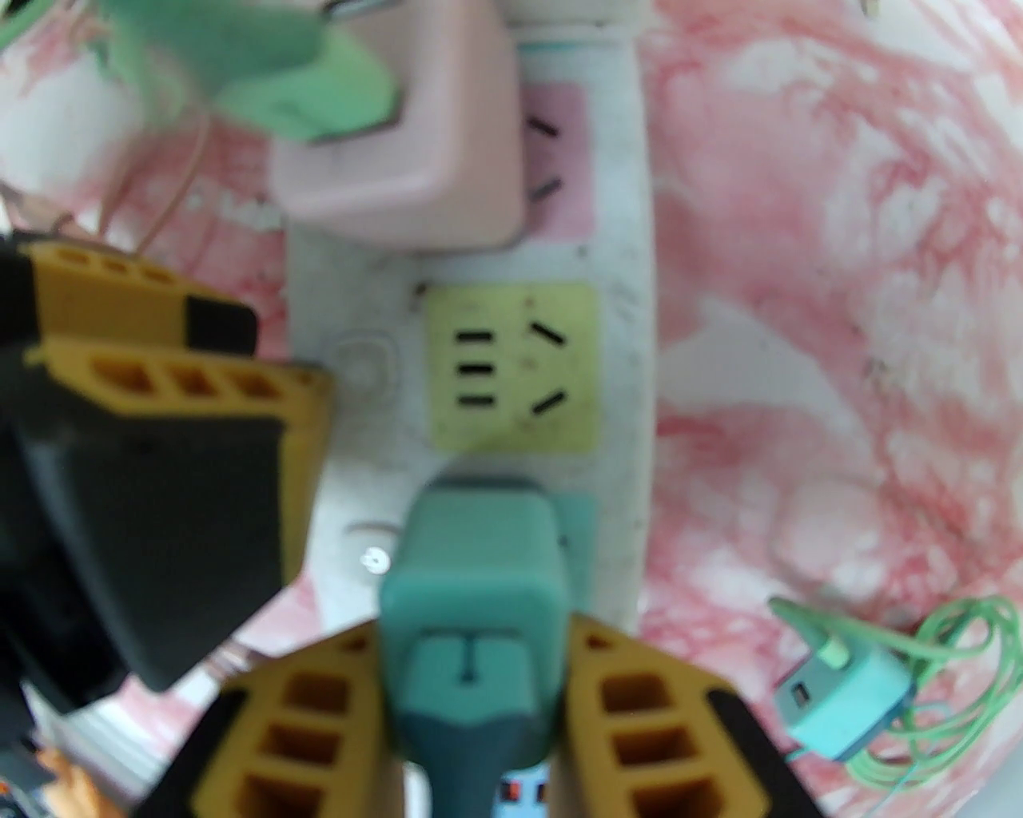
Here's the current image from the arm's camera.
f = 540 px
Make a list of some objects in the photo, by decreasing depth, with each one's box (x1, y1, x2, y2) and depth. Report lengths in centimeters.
white power strip: [288, 37, 655, 629], 10.6 cm
pink power adapter: [270, 0, 527, 251], 5.3 cm

